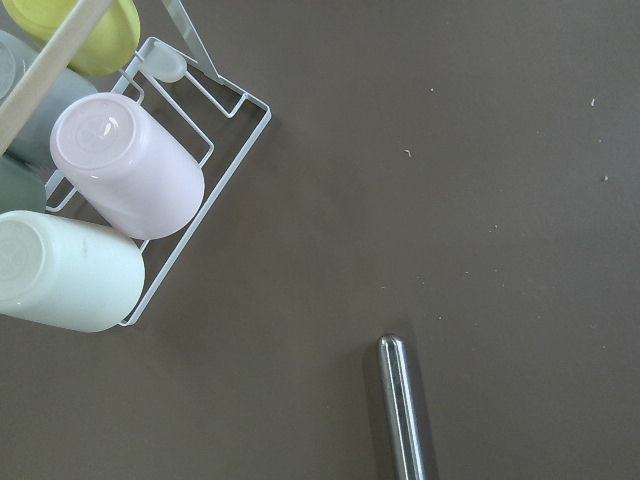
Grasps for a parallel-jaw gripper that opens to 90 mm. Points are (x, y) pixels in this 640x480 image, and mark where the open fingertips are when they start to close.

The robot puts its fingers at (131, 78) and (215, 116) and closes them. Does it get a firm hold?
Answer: Yes

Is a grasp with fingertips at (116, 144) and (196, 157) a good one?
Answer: No

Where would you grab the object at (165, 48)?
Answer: [[135, 109], [207, 50]]

